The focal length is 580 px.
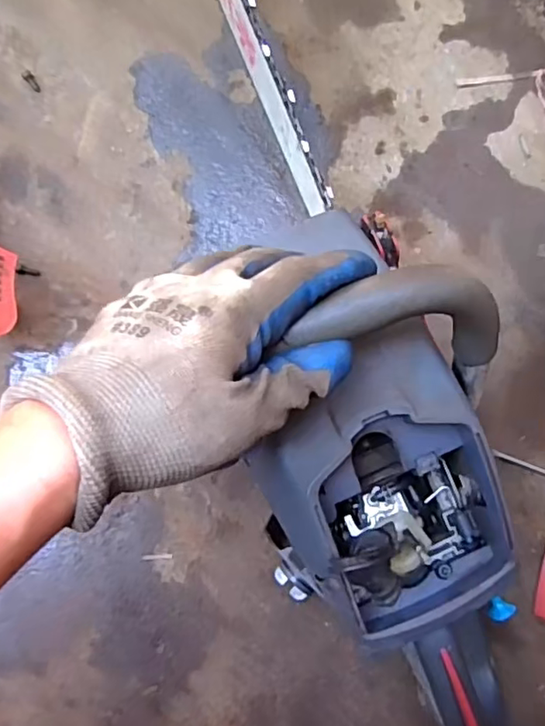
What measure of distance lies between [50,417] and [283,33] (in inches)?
17.31

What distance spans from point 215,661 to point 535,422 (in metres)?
0.335

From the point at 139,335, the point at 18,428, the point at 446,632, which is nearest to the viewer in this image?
the point at 18,428

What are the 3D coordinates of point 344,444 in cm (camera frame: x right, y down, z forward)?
(3.8, 4.2, 29.8)

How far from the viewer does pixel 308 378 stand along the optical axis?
24.0 cm

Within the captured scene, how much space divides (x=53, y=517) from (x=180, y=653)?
321 millimetres

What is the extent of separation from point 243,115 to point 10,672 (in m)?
0.483

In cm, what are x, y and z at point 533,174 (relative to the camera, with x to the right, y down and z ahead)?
(23.9, -17.2, 50.5)

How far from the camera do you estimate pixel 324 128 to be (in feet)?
1.645

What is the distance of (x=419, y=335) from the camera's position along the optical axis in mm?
321

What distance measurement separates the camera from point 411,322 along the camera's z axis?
32.0cm

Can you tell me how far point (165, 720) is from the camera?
0.463 m

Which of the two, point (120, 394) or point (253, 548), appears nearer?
point (120, 394)

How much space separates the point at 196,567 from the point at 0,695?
0.544 ft

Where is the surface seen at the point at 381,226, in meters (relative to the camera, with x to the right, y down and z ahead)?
(0.069, -0.087, 0.361)

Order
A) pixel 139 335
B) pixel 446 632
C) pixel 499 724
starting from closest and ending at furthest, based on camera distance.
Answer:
pixel 139 335
pixel 446 632
pixel 499 724

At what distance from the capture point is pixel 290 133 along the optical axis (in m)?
0.408

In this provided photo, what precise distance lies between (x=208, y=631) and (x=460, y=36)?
1.833ft

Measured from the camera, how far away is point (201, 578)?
0.474 metres

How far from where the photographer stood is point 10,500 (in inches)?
7.36

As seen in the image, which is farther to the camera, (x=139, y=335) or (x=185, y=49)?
(x=185, y=49)

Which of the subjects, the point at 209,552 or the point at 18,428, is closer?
the point at 18,428

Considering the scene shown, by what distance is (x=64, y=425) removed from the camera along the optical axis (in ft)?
0.648
